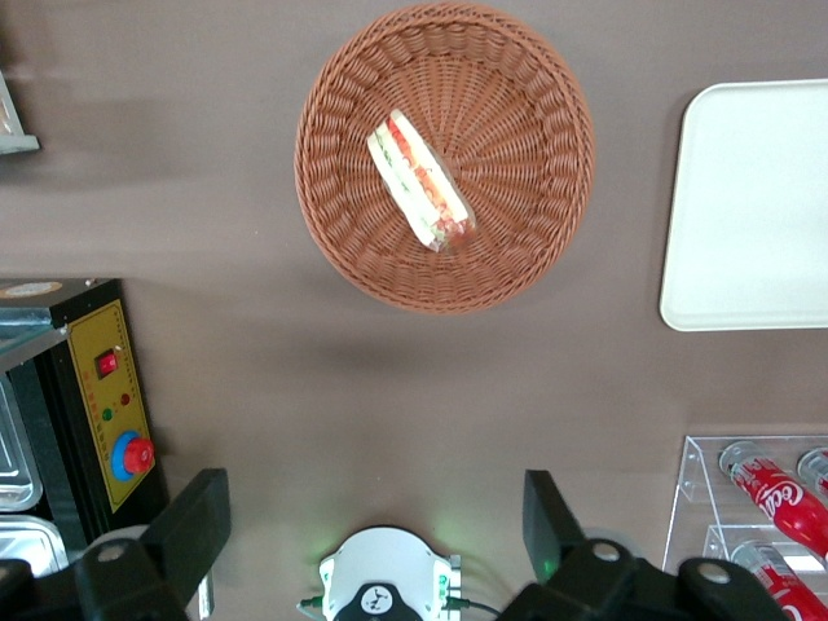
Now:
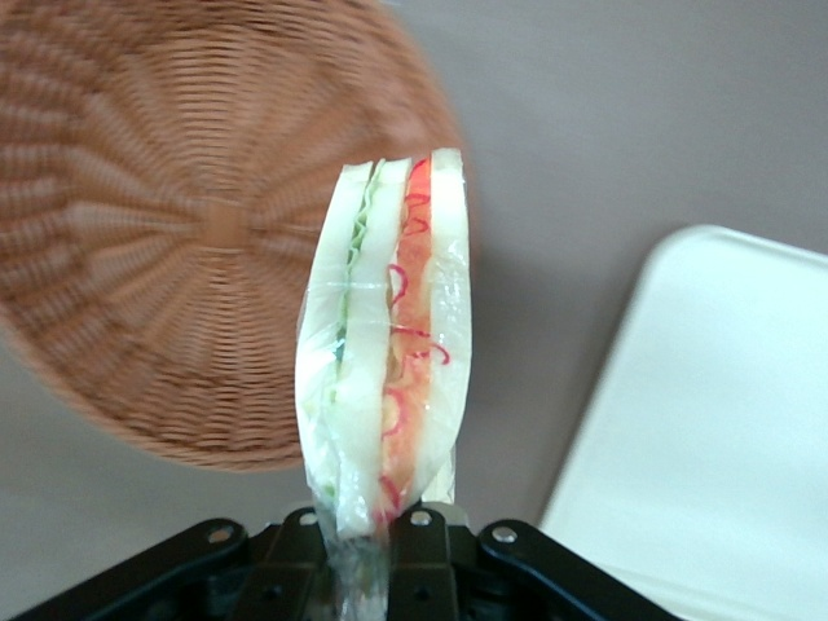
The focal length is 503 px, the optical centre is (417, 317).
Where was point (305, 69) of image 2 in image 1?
[464, 70]
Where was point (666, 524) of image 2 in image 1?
[731, 274]
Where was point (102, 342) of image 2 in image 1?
[379, 263]
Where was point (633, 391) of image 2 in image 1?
[689, 197]
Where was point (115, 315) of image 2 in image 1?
[379, 247]
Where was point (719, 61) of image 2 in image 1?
out of view
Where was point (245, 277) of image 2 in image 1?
hidden
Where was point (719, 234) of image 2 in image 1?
[719, 87]
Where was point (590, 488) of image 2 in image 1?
[680, 266]
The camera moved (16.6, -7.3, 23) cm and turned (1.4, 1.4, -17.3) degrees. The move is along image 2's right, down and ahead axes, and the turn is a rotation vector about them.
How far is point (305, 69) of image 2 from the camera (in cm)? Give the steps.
In image 1: (464, 70)
Lens distortion: small
With the camera's turn undone = (464, 70) rotated by (-1.4, -1.4, 17.3) degrees = (520, 109)
Shift in x = 520 - 305 = 215 px
Pixels from centre = 520 - 417 = 103 px
Depth = (focal length * move right - pixels from centre * move ahead) / shift = (503 * 16.6 - 103 * 23) / 215 = (8349.8 - 2369) / 215 = 5980.8 / 215 = 27.8 cm
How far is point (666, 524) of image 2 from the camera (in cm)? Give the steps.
In image 1: (731, 274)
Lens distortion: small
With the camera's turn undone = (731, 274) rotated by (-1.4, -1.4, 17.3) degrees = (711, 379)
Shift in y = 379 - 524 = -145 px
Pixels from centre = 379 - 317 = 62 px
Depth = (focal length * move down - pixels from centre * move ahead) / shift = (503 * (-7.3) - 62 * 23) / (-145) = (-3671.9 - 1426) / (-145) = -5097.9 / (-145) = 35.2 cm
